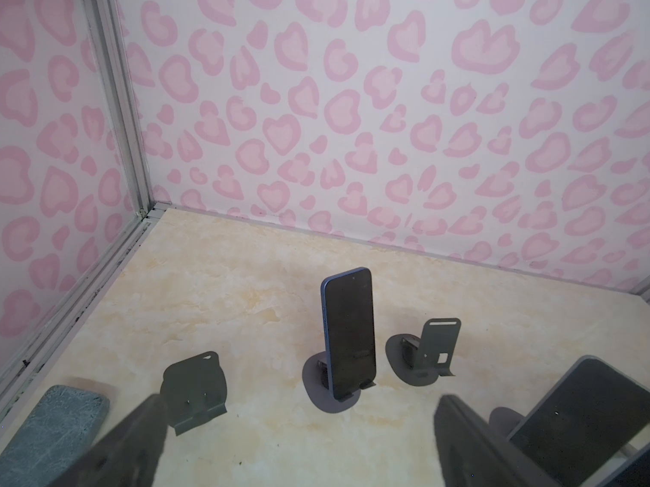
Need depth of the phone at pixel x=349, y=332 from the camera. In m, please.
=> 0.347 metres
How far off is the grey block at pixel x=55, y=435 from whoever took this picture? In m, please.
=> 0.271 metres
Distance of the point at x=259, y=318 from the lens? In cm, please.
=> 46.6 centimetres
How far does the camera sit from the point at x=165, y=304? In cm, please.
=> 44.4 centimetres
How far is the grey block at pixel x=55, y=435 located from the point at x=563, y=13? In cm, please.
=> 82.0 centimetres
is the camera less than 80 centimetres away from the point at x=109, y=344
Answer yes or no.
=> yes
